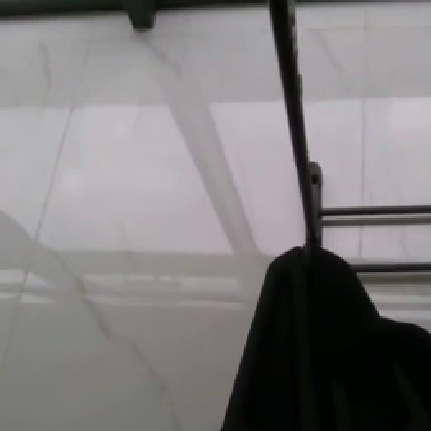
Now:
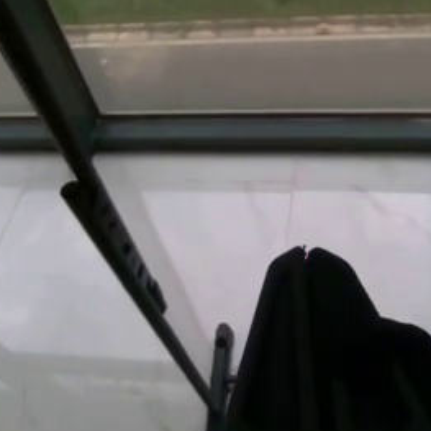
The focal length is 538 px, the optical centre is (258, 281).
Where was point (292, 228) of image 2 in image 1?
[369, 73]
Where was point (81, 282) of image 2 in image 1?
[163, 136]
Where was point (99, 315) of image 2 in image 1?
[185, 165]
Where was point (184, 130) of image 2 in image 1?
out of view
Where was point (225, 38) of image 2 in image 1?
out of view
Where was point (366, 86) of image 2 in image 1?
out of view
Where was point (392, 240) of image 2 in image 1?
out of view
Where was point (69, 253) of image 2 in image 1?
[147, 109]
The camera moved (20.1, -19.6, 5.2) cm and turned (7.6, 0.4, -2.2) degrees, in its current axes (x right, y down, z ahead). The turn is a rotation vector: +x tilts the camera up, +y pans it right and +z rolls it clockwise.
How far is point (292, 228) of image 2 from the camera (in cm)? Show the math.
Match in image 1: (369, 73)
Lens distortion: small
With the camera's turn undone = (369, 73) rotated by (-7.6, -0.4, 2.2) degrees = (367, 156)
Parallax in x = 367 - 292 = 75 px
Pixels from centre = 367 - 258 = 109 px
Depth = (focal length * move right - pixels from centre * move ahead) / parallax = (538 * 20.1 - 109 * 5.2) / 75 = (10813.8 - 566.8) / 75 = 10247 / 75 = 136.6 cm
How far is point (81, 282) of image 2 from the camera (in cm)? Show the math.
Match in image 1: (163, 136)
Lens distortion: small
With the camera's turn undone = (163, 136) rotated by (-7.6, -0.4, 2.2) degrees = (166, 207)
Parallax in x = 166 - 81 = 85 px
Pixels from centre = 166 - 258 = -92 px
Depth = (focal length * move right - pixels from centre * move ahead) / parallax = (538 * 20.1 - (-92) * 5.2) / 85 = (10813.8 - (-478.4)) / 85 = 11292.2 / 85 = 132.8 cm
